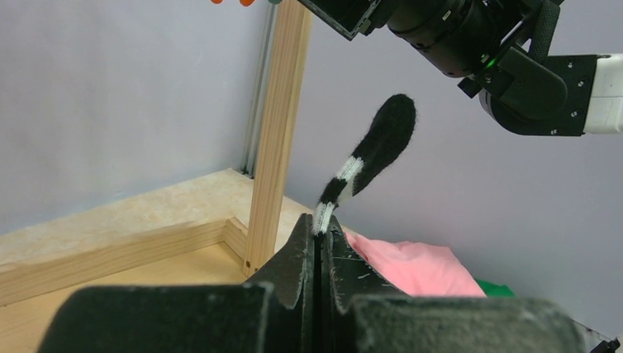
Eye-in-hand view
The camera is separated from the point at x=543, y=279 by 64.5 centimeters.
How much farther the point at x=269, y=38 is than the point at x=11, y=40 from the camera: 36.1 centimeters.
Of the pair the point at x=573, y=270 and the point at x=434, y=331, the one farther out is the point at x=573, y=270.
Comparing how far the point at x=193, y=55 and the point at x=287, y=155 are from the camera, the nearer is the point at x=287, y=155.
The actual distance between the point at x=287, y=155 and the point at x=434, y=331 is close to 43.4 centimeters.
